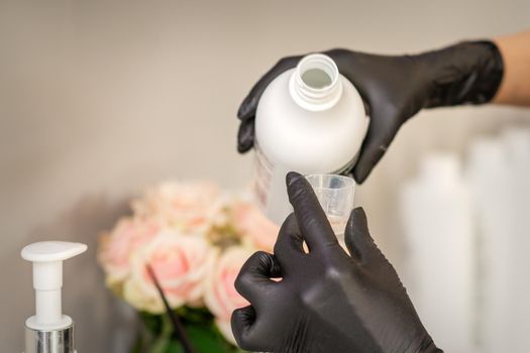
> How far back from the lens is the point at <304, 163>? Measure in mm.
744 mm
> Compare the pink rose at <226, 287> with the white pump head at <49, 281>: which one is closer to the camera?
The white pump head
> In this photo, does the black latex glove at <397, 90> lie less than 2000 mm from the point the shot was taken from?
Yes
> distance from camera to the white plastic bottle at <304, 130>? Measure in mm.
738 mm
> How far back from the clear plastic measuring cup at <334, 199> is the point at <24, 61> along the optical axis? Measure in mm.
120 mm
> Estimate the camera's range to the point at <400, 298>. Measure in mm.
706 mm
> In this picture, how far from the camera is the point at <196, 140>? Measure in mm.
1119 mm
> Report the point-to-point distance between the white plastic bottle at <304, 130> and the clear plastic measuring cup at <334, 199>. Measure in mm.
50 mm
